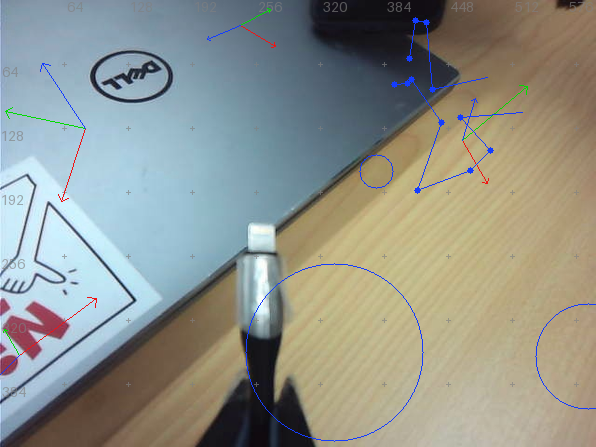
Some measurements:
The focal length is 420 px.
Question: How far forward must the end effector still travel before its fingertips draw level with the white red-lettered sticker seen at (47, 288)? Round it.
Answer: Approximately 0.06 metres.

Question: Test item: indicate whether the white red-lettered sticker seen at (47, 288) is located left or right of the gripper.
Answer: Left.

